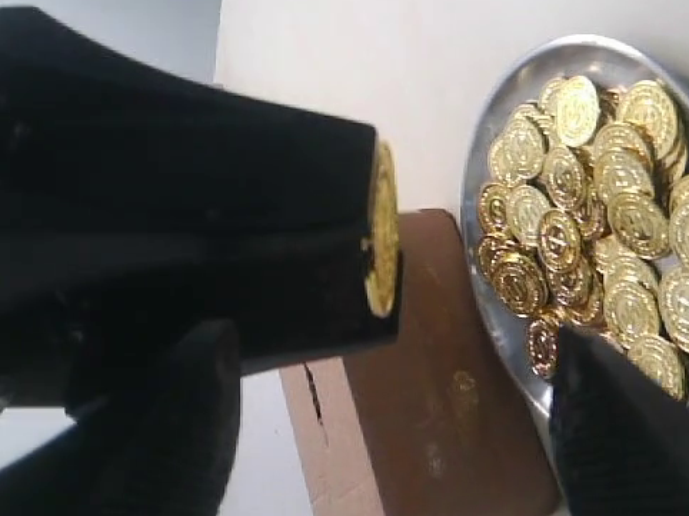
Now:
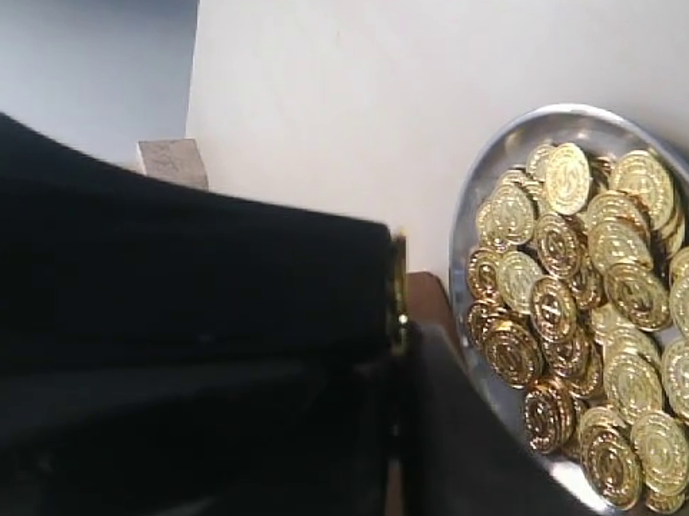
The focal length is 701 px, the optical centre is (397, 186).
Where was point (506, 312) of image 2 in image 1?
[515, 244]
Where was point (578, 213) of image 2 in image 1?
[585, 145]
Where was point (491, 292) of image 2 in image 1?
[500, 226]
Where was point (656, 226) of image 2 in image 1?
[659, 156]
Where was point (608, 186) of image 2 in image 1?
[615, 117]
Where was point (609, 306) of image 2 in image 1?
[613, 237]
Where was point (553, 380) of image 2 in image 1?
[557, 309]
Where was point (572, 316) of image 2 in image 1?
[576, 247]
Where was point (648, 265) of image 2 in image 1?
[650, 194]
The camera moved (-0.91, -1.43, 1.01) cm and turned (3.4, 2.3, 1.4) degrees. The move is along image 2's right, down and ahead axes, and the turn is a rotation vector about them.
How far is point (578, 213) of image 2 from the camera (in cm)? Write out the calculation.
Same point in image 1: (585, 145)
Lens distortion: small
Corrected for the turn = (585, 145) rotated by (-3.4, -2.3, -1.4) degrees = (554, 183)
Disparity in y = 183 - 213 = -30 px
Pixels from centre = 183 - 186 = -3 px
Depth = (focal length · move down - pixels from centre · move ahead) / disparity = (701 · (-1.43) - (-3) · 1.01) / (-30) = (-1002.43 - (-3.03)) / (-30) = -999.4 / (-30) = 33.3 cm
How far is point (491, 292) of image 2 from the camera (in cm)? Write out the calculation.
Same point in image 1: (500, 226)
Lens distortion: small
Corrected for the turn = (500, 226) rotated by (-3.4, -2.3, -1.4) degrees = (473, 265)
Disparity in y = 265 - 292 = -27 px
Pixels from centre = 265 - 186 = 79 px
Depth = (focal length · move down - pixels from centre · move ahead) / disparity = (701 · (-1.43) - 79 · 1.01) / (-27) = (-1002.43 - 79.79) / (-27) = -1082.22 / (-27) = 40.1 cm
